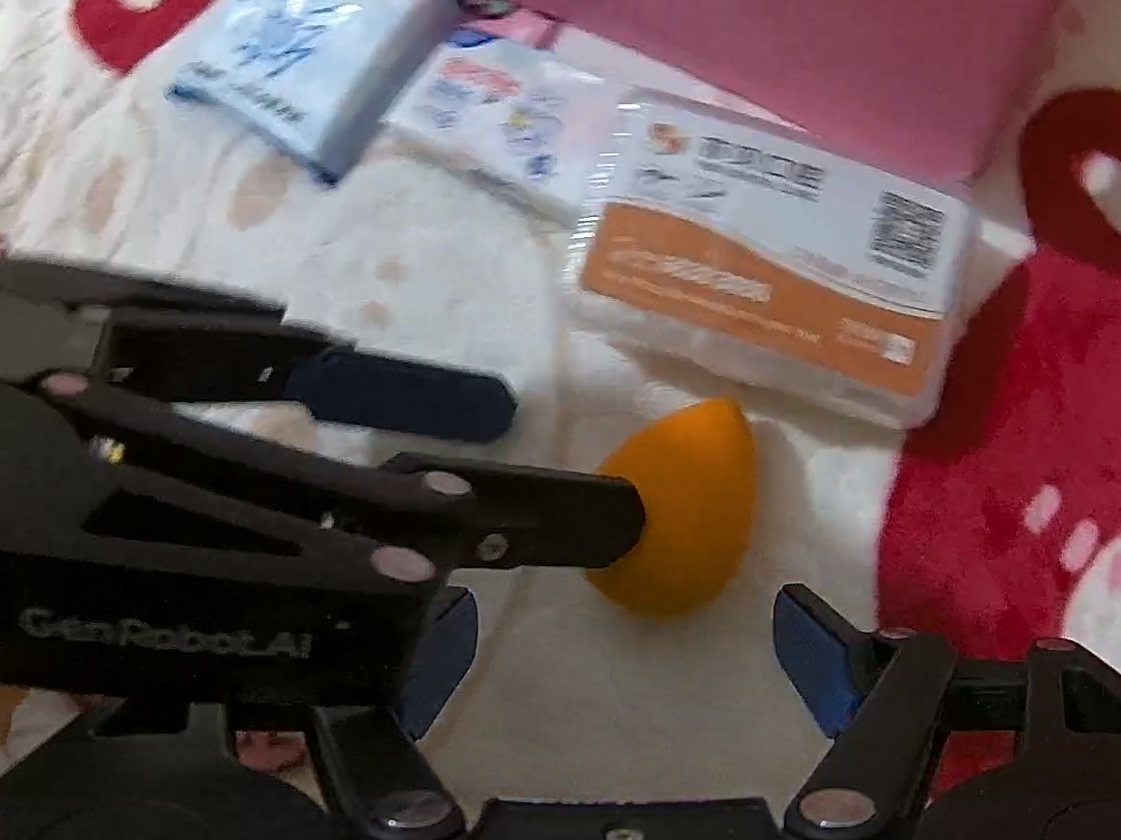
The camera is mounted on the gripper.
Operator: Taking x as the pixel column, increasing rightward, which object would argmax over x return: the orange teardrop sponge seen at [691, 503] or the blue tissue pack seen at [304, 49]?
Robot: the orange teardrop sponge
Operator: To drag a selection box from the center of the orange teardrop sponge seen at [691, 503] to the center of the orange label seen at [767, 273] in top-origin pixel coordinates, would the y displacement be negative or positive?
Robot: negative
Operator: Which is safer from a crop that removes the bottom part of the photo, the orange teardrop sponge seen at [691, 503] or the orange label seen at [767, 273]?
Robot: the orange label
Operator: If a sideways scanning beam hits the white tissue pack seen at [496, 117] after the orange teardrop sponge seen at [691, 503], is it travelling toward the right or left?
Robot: left
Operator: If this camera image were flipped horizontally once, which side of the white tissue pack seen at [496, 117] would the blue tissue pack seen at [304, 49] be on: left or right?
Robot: right
